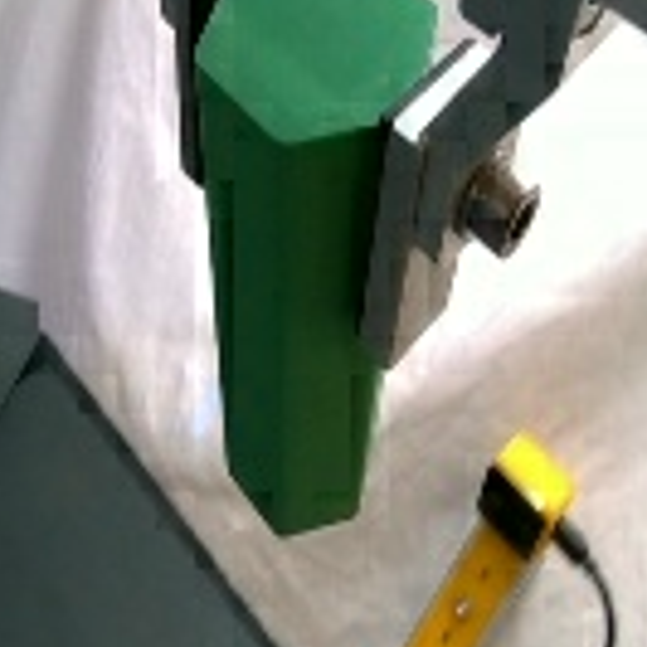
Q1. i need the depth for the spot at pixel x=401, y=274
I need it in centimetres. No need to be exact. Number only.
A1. 13

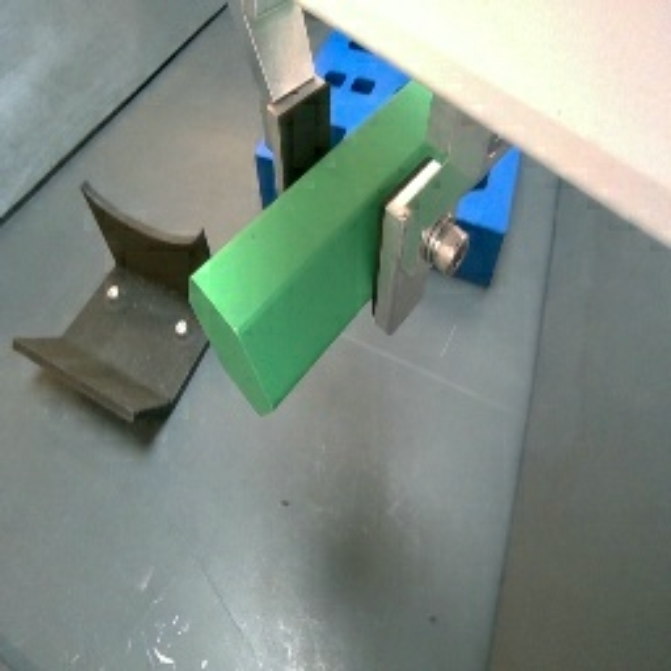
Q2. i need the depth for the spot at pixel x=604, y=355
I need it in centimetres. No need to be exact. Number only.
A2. 27

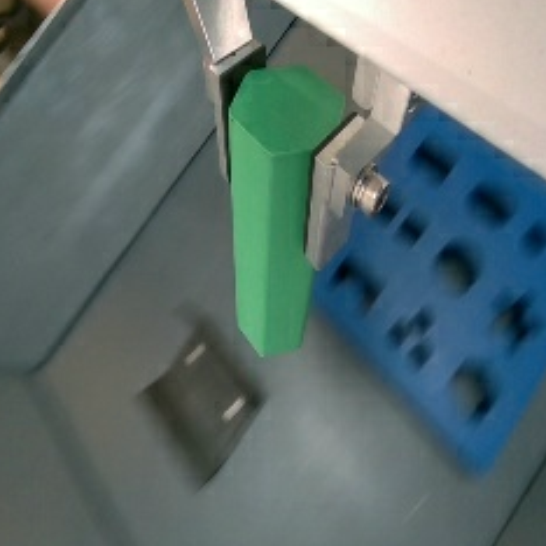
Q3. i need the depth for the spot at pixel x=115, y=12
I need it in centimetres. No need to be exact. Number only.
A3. 48

